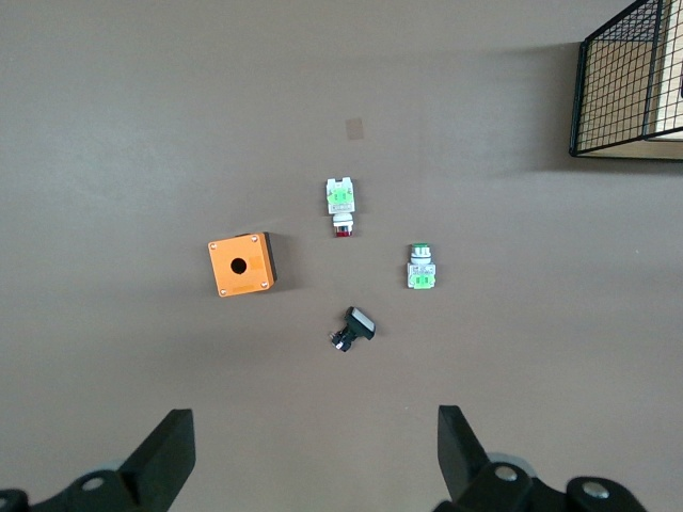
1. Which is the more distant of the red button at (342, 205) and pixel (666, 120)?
The red button at (342, 205).
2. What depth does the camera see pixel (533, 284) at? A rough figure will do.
616 millimetres.
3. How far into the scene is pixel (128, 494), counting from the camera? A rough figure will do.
101 millimetres.
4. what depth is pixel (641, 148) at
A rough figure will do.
555 millimetres.
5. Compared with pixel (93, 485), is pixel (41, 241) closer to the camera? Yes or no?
No.
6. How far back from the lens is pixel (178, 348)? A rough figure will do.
641 millimetres.
